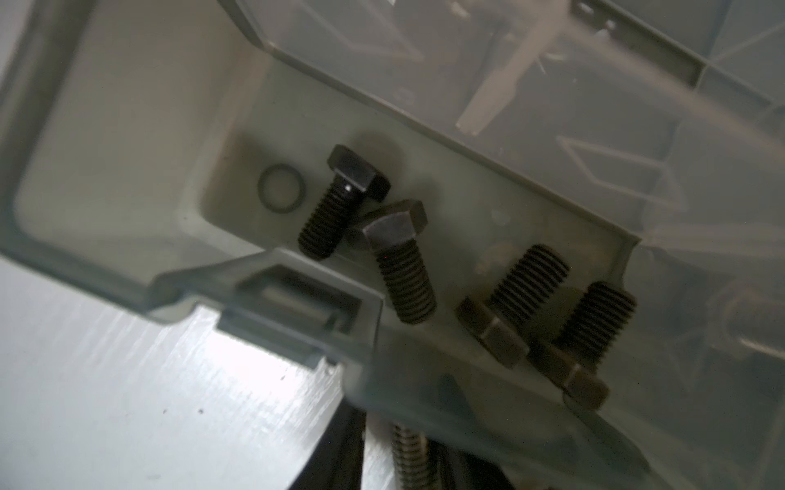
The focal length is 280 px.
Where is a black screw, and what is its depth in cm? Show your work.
Location: (358, 182)
Endpoints: (314, 259), (365, 160)
Span in the image = sqrt((365 - 314)^2 + (259 - 160)^2) = 111 px
True span: about 3.2 cm
Distance = focal length * true span / span in the image = 280 * 3.2 / 111 = 8.1 cm
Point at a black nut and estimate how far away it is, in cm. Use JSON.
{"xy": [492, 330], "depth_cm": 7.7}
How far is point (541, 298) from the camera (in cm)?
8.3
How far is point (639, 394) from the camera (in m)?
0.103
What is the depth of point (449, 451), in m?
0.074
